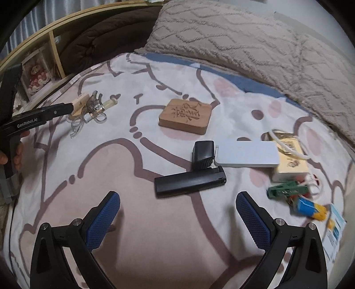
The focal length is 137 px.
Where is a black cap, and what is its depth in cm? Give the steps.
Pixel: (203, 154)
Opposite edges: (192, 155), (214, 155)
Size in pixels = 214 - 192 = 22 px
Actual size ≈ 2.5 cm
Distance = focal length * actual size / size in pixels = 137 * 2.5 / 22 = 15.6 cm
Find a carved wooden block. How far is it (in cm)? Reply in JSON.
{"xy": [186, 115], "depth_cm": 20.1}
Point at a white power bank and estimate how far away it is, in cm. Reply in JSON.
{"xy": [247, 156], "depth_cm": 15.1}
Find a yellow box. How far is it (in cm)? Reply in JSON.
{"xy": [288, 160], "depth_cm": 13.1}
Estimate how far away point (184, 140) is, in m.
0.187
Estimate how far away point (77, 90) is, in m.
0.273
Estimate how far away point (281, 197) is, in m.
0.125
